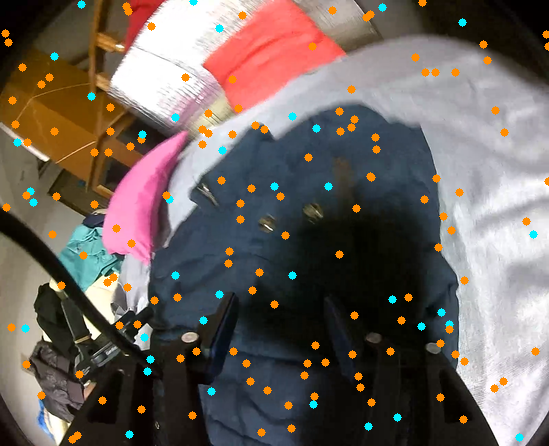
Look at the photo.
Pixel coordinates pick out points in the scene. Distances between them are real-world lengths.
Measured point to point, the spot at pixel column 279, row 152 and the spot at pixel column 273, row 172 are 2.9 cm apart.
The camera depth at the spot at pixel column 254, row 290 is 15.6 cm.
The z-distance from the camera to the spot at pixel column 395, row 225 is 10.9 cm.
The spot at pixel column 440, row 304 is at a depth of 8.7 cm.
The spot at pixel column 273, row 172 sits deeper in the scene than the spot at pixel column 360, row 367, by 17.9 cm.
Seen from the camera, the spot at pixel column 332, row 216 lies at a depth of 13.8 cm.
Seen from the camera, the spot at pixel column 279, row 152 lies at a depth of 24.4 cm.
